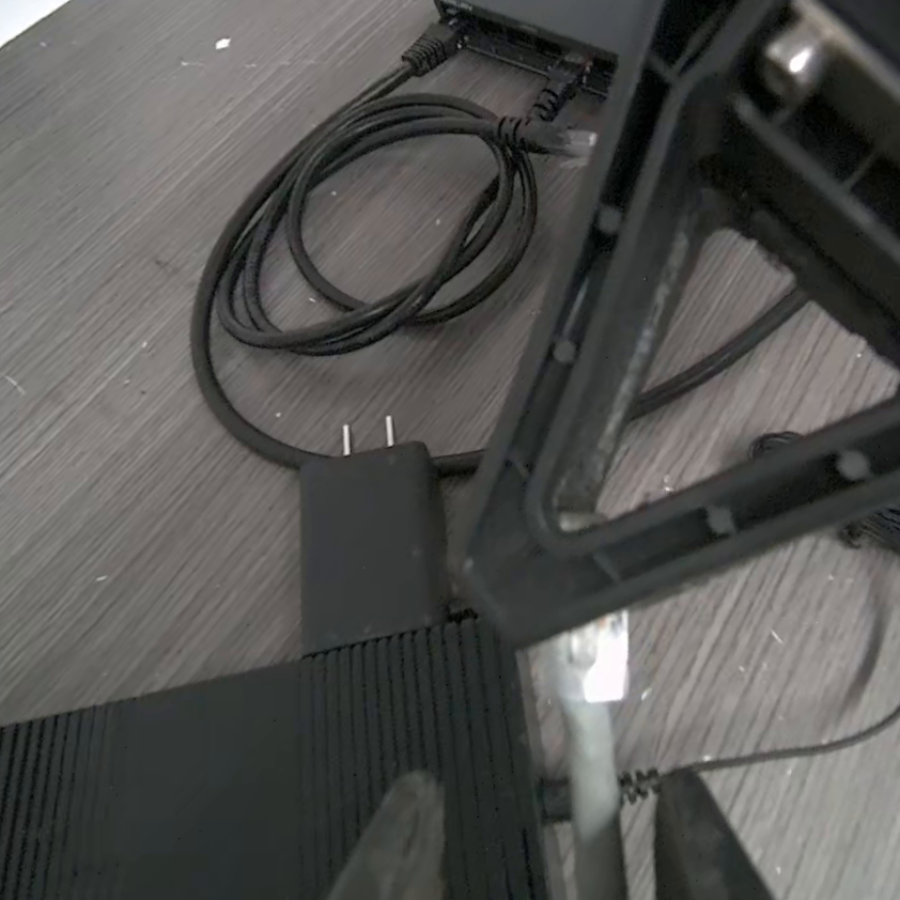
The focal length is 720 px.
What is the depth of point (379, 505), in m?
0.188
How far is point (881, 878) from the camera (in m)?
0.160
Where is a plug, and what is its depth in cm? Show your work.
Position in the image: (377, 588)
Opposite edges: (364, 450), (376, 636)
Span in pixels = √((376 − 364)² + (636 − 450)²) = 186 px
True span ≈ 4.7 cm
Depth = focal length × true span ÷ span in pixels = 720 × 4.7 ÷ 186 = 18.2 cm
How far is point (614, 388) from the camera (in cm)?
8.5
